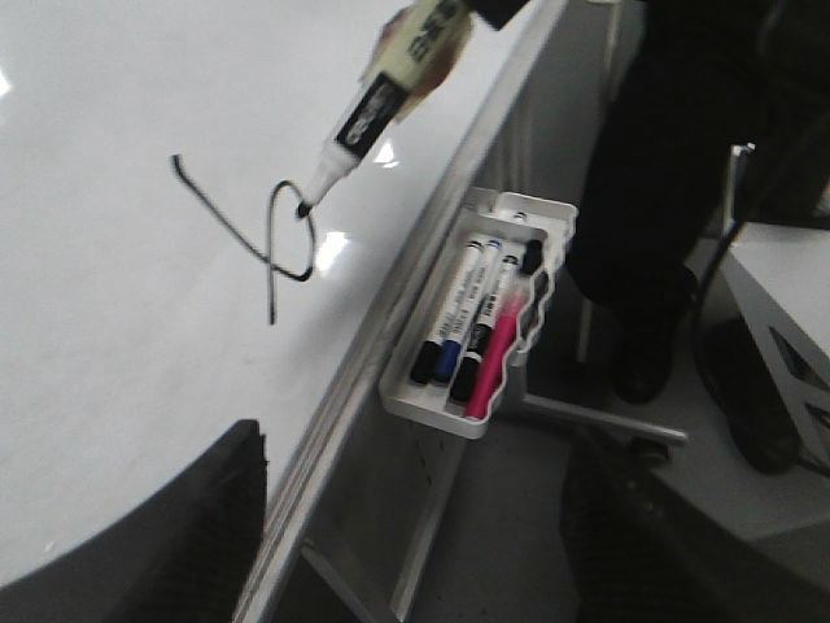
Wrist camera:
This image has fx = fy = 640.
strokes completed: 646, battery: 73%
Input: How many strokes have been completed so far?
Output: 646 strokes have been completed.
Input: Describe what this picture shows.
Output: A marker is held over a glossy white board with a looping black line on it, next to a white tray holding several pens.
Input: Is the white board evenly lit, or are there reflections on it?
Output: There are bright reflections on its glossy surface.
Input: Tell me how much farther the gripper must advance to line up with the white tray at (429,409). Answer in centimeters.
Output: 30 cm
